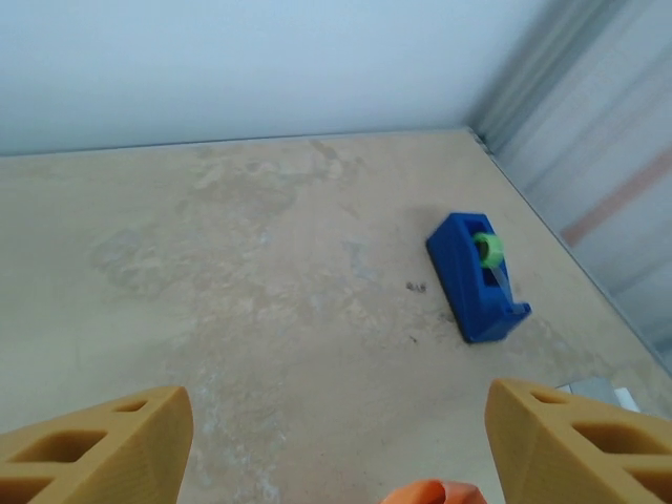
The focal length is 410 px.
Prompt: Give the straight-line distance between the green roll at pixel <488, 244> and the tool tip.
Response: 0.435 m

